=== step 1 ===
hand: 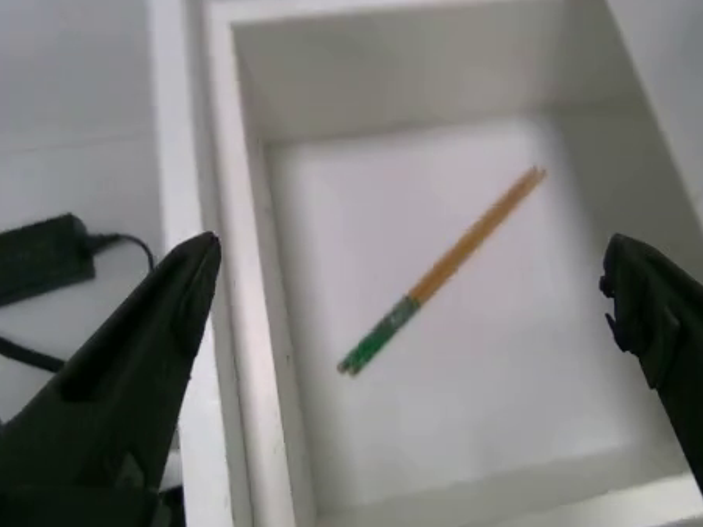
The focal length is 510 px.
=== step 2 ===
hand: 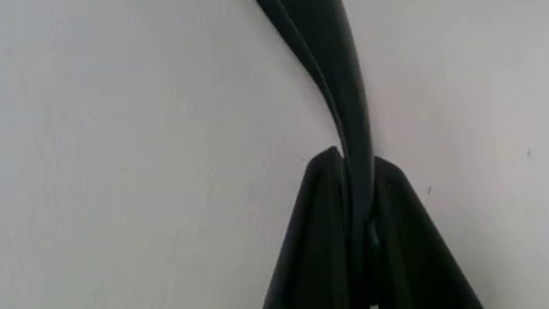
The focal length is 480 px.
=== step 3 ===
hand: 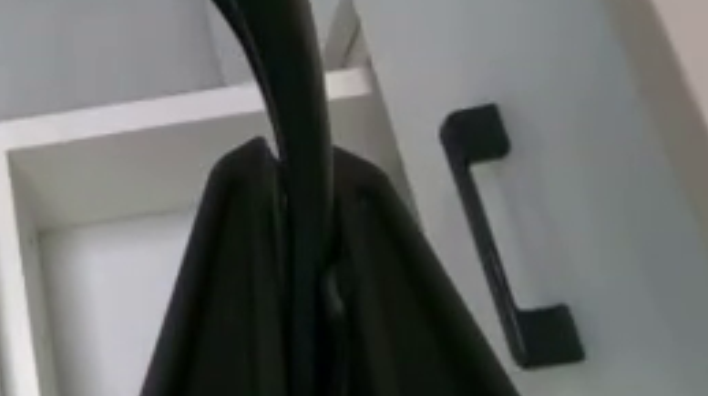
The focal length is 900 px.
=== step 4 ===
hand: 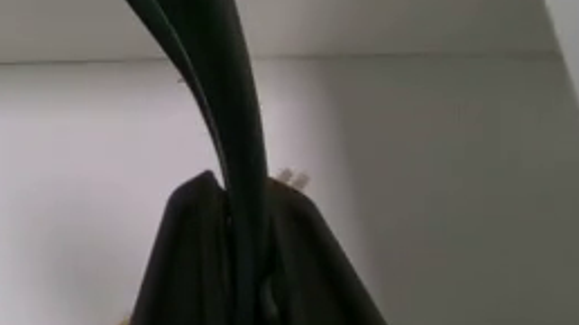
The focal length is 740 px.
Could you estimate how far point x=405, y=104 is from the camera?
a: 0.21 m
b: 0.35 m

b

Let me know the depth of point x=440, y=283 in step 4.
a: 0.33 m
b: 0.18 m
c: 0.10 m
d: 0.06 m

a

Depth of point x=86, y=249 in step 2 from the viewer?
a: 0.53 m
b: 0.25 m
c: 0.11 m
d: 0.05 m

c

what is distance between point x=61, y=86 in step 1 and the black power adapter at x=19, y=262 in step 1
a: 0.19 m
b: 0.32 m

b

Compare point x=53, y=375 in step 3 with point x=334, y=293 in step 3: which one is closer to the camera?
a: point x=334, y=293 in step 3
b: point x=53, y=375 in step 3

a

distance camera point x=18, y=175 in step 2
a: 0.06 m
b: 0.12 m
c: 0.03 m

b

